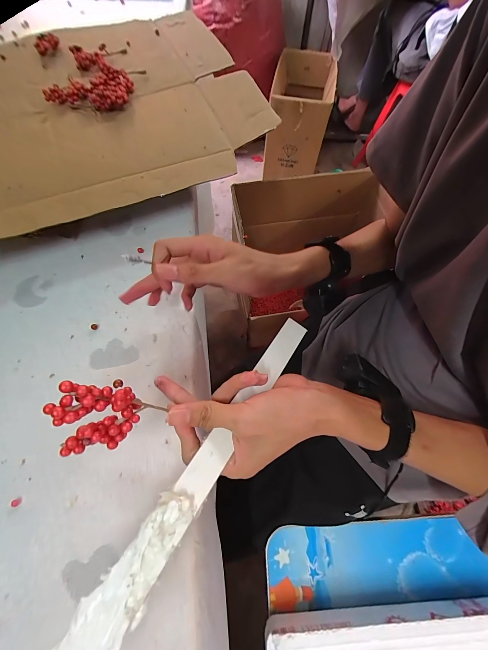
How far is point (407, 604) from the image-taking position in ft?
1.184

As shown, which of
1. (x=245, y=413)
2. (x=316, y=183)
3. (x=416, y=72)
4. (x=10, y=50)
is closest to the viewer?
(x=245, y=413)

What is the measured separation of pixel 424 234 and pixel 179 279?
23.8cm

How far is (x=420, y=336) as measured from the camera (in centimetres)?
35.7

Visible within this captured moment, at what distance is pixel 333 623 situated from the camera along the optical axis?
0.326 metres

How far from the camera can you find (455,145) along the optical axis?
7.81 inches

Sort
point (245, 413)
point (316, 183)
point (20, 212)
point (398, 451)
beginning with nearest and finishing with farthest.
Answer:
point (245, 413), point (398, 451), point (20, 212), point (316, 183)

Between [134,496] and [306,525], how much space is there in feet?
0.928

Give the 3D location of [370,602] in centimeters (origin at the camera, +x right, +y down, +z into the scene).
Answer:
(17.7, 38.9, 36.8)

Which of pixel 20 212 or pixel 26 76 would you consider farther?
pixel 26 76

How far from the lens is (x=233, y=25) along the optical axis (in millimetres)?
1104

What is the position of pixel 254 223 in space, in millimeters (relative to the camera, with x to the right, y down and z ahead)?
(31, -306, 788)

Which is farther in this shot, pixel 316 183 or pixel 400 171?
pixel 316 183

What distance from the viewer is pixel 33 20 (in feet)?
2.061

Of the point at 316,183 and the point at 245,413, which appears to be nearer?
the point at 245,413

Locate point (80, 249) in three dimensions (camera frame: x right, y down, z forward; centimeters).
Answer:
(-23.3, -10.8, 37.5)

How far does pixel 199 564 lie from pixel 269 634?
191 mm

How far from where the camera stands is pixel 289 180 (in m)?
0.676

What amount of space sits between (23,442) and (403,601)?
0.533 m

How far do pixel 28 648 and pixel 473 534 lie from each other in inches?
16.38

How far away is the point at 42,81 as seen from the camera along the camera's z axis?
419mm

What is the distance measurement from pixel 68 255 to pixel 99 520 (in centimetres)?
32.9

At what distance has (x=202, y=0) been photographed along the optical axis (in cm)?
101.1
